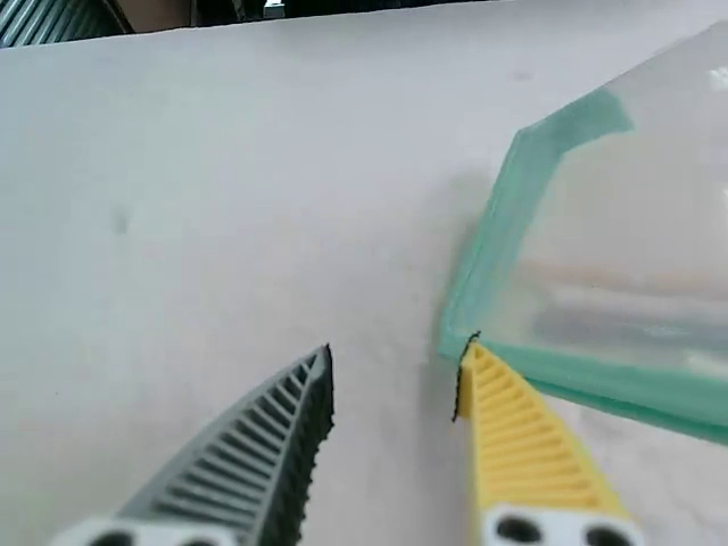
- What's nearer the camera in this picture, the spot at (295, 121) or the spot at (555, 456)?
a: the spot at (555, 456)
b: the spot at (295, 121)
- a
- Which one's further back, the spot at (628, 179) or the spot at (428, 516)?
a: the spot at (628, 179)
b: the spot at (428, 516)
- a
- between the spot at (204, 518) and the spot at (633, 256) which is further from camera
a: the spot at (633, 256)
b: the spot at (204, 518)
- a
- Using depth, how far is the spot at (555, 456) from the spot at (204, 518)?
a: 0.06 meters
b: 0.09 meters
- a
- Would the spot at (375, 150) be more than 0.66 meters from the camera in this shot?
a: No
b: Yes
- a
